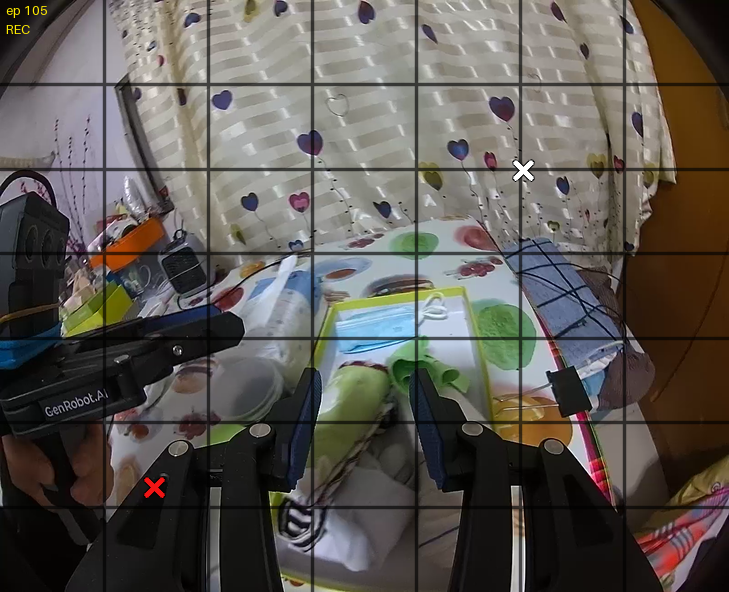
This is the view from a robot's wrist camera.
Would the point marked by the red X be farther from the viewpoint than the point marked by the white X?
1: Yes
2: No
2
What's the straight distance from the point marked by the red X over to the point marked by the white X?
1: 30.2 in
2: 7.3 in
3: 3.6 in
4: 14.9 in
1
